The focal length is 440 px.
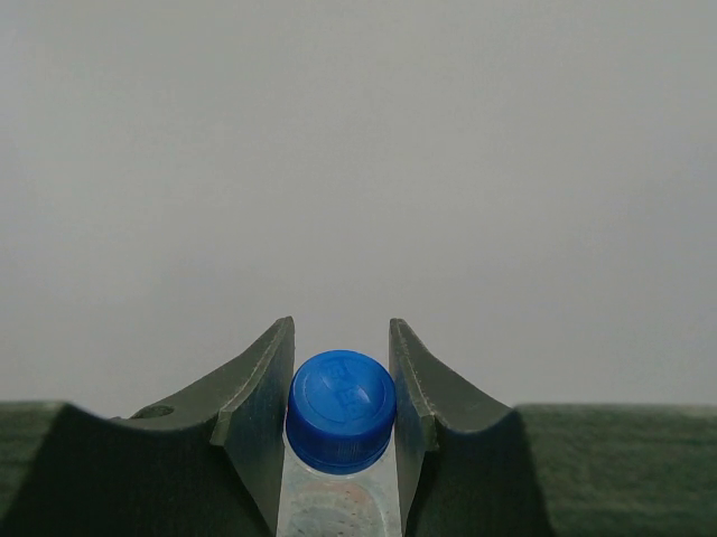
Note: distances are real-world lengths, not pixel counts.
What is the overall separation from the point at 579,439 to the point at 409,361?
0.233 feet

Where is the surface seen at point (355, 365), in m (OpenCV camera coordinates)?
(-0.002, 0.025, 0.121)

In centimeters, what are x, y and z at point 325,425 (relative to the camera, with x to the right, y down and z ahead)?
(-0.9, 3.7, 10.8)

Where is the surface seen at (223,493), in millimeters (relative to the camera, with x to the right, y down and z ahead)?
(-22, 35, 70)

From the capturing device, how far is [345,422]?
109mm

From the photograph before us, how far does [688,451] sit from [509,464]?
0.51 inches

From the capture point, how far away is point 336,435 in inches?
4.22

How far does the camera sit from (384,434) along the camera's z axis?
0.113 meters

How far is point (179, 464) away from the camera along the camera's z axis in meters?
0.054

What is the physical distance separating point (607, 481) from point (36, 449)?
4.4 cm

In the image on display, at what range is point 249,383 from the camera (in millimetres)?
91

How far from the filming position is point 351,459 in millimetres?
110

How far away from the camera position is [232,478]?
74mm

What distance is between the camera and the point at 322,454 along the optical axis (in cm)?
11.0

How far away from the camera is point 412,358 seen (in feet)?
0.345
